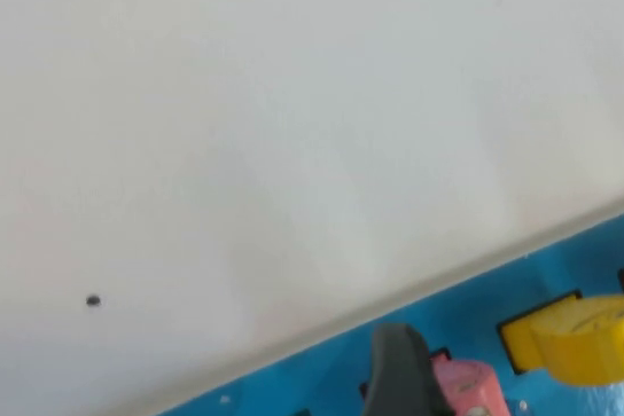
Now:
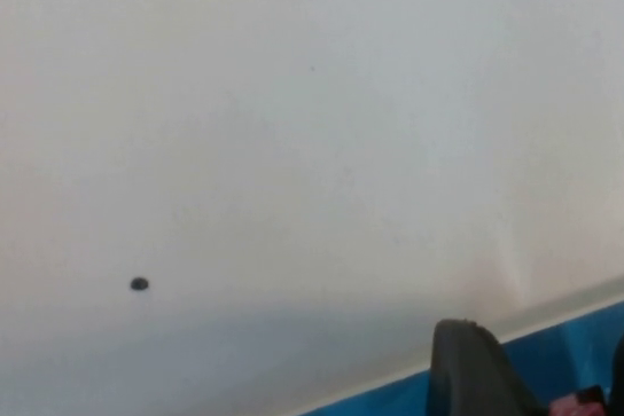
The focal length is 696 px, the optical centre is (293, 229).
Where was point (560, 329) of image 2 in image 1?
[413, 305]
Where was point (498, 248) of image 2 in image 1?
[370, 249]
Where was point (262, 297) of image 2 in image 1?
[194, 297]
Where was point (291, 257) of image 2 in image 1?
[215, 265]
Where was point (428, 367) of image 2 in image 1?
[320, 340]
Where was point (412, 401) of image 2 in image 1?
[308, 365]
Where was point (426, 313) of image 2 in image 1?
[319, 301]
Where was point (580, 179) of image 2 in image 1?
[428, 195]
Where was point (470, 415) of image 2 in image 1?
on the gripper
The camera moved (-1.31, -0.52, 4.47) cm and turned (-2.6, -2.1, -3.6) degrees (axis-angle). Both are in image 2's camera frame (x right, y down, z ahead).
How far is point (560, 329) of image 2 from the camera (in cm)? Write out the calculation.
In image 1: (413, 305)
Lens distortion: small
Without the rotation = (413, 305) rotated by (2.6, 2.1, 3.6) degrees = (435, 282)
Disparity in x = 435 − 560 = -125 px
Pixels from centre = 435 − 293 = 142 px
Depth = (focal length × move right − pixels from centre × move ahead) / disparity = (696 × (-1.31) − 142 × 4.47) / (-125) = (-911.76 − 634.74) / (-125) = -1546.5 / (-125) = 12.4 cm
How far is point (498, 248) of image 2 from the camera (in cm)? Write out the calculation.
In image 1: (370, 249)
Lens distortion: small
Without the rotation = (370, 249) rotated by (2.6, 2.1, 3.6) degrees = (395, 223)
Disparity in x = 395 − 498 = -103 px
Pixels from centre = 395 − 293 = 102 px
Depth = (focal length × move right − pixels from centre × move ahead) / disparity = (696 × (-1.31) − 102 × 4.47) / (-103) = (-911.76 − 455.94) / (-103) = -1367.7 / (-103) = 13.3 cm
